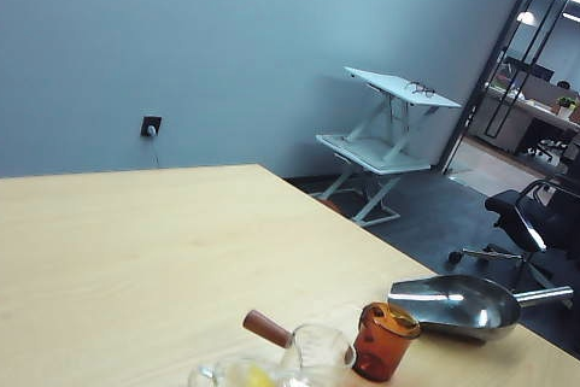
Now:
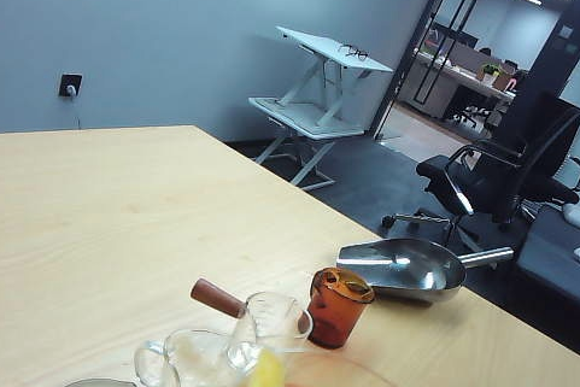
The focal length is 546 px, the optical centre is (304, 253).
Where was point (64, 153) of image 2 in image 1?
[139, 192]
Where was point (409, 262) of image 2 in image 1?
[462, 298]
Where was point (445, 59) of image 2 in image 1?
[518, 93]
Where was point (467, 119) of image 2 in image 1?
[542, 153]
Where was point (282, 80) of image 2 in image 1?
[350, 117]
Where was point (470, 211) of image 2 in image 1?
[543, 248]
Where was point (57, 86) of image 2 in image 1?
[139, 127]
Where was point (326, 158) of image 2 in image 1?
[391, 193]
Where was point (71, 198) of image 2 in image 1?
[143, 233]
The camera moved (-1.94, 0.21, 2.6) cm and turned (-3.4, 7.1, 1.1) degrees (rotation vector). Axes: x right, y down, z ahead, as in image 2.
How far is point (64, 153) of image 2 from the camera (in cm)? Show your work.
Match in image 1: (139, 192)
Lens distortion: small
Corrected for the turn = (139, 192) rotated by (3.4, -7.1, -1.1) degrees = (59, 159)
Shift in y = 159 - 153 = 6 px, too small to triangulate
Depth ~ 67.5 cm
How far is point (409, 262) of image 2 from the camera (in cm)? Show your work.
Match in image 1: (462, 298)
Lens distortion: small
Corrected for the turn = (462, 298) rotated by (3.4, -7.1, -1.1) degrees = (391, 262)
Shift in x = 391 - 409 = -18 px
Pixels from centre = 391 - 304 = 87 px
Depth = (focal length * move right - pixels from centre * move ahead) / shift = (546 * (-1.94) - 87 * 2.6) / (-18) = (-1059.24 - 226.2) / (-18) = -1285.44 / (-18) = 71.4 cm
